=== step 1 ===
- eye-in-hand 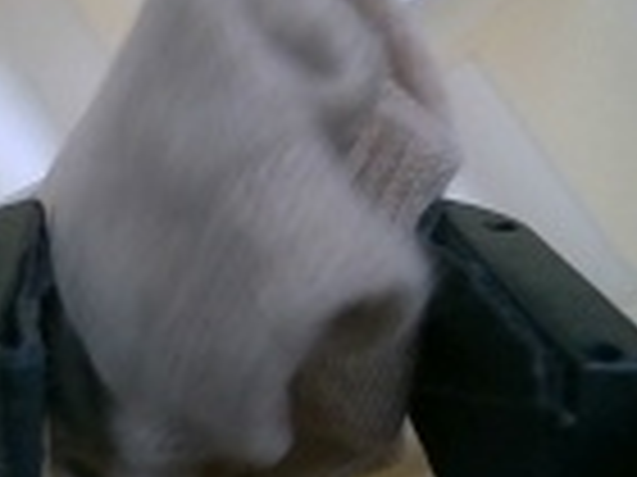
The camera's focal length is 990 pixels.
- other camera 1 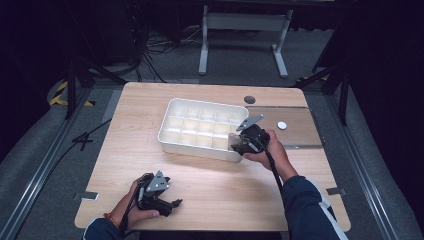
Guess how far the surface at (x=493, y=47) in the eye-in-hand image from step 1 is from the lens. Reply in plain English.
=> The surface at (x=493, y=47) in the eye-in-hand image from step 1 sits about 19.8 centimeters away.
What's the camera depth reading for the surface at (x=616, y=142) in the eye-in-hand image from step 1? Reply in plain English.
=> 18.8 centimeters.
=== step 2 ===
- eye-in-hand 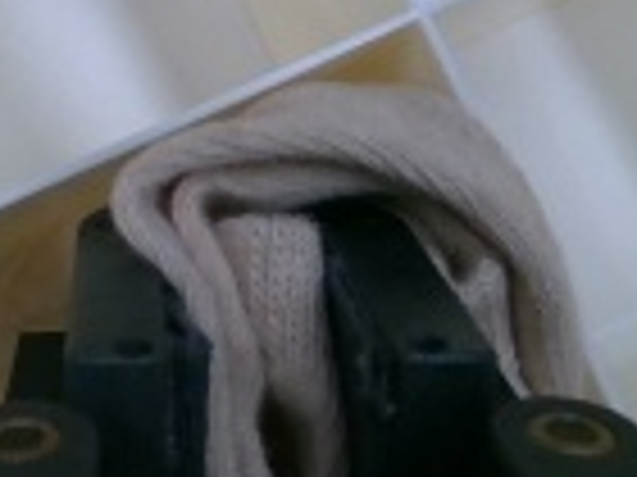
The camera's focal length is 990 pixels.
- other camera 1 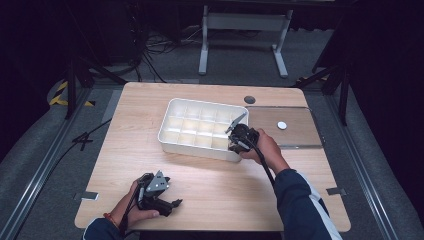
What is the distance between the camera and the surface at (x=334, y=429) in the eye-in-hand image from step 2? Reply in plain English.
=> That's 8.5 centimeters.
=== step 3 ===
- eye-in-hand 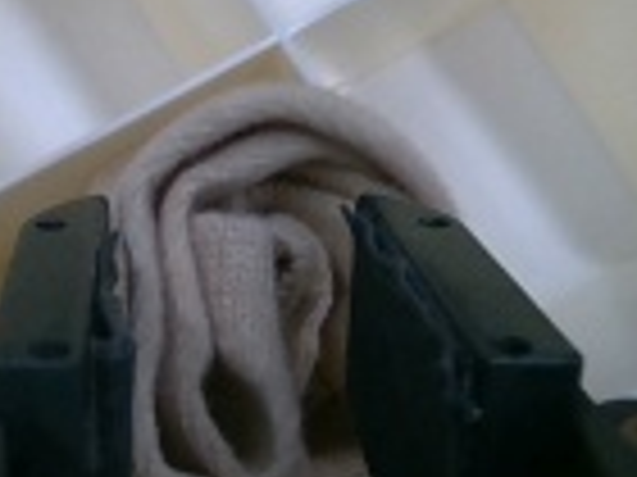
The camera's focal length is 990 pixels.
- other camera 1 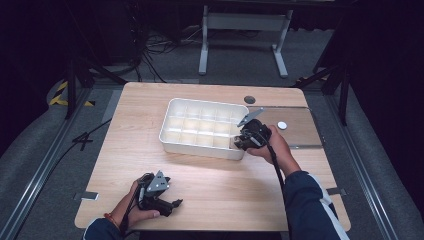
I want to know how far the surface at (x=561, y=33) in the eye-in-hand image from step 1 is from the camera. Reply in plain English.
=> 18.4 centimeters.
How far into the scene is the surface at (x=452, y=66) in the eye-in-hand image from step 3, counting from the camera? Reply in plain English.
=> It's 19.6 centimeters away.
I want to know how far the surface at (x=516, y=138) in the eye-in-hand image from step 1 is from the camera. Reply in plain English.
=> 20.0 centimeters, roughly.
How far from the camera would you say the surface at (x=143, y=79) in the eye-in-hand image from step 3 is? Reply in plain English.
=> Depth: 18.1 centimeters.
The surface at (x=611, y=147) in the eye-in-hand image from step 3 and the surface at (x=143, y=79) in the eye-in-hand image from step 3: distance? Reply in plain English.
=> Roughly 8.8 centimeters in a straight line.
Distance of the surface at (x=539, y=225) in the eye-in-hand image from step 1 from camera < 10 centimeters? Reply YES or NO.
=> NO
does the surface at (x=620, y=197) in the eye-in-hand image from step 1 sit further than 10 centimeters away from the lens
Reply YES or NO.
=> YES
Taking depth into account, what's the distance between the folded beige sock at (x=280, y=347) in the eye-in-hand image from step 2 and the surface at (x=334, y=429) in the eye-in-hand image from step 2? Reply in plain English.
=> That's roughly 0.8 centimeters.
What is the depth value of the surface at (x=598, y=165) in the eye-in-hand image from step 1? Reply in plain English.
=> Somewhere near 19.3 centimeters.
